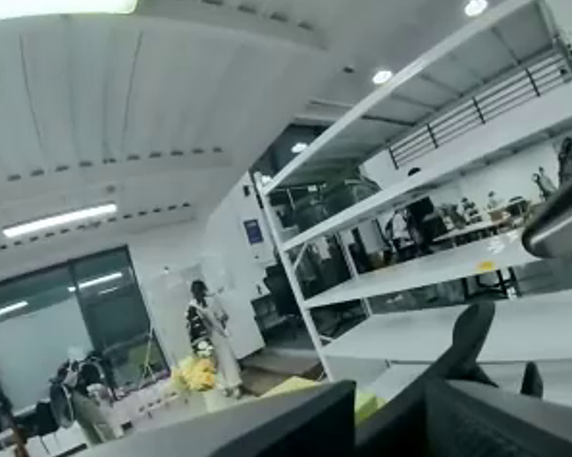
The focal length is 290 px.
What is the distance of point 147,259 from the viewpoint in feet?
16.104

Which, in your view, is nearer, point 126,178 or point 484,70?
point 484,70

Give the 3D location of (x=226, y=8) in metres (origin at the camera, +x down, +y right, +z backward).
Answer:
(-1.367, -0.454, -1.680)

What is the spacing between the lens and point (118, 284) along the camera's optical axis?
4.752 m

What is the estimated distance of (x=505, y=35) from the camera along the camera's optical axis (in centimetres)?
81.6

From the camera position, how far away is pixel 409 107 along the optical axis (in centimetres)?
137.8

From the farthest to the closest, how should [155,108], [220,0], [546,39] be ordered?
[155,108] > [220,0] > [546,39]

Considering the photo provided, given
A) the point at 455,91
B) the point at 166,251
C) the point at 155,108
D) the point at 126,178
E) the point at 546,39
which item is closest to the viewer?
the point at 546,39

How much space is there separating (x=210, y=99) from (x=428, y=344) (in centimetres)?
263.4

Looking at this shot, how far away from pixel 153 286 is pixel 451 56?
4980 mm

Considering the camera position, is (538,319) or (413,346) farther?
(413,346)

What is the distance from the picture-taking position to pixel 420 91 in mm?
1233

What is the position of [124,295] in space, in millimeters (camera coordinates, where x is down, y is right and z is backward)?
(1047, -2679, -4736)

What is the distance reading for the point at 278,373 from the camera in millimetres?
3625

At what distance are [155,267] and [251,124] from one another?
3.032m

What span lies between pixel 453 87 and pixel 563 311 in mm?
1281

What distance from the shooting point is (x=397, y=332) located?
1.763m

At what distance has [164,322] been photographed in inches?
181.32

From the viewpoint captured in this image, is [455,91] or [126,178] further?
[126,178]

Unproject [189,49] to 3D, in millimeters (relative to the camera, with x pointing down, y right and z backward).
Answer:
(-1243, -737, -1966)

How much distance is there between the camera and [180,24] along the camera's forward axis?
4.957 ft

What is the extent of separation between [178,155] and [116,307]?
280.8 cm

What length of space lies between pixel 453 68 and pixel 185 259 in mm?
4900
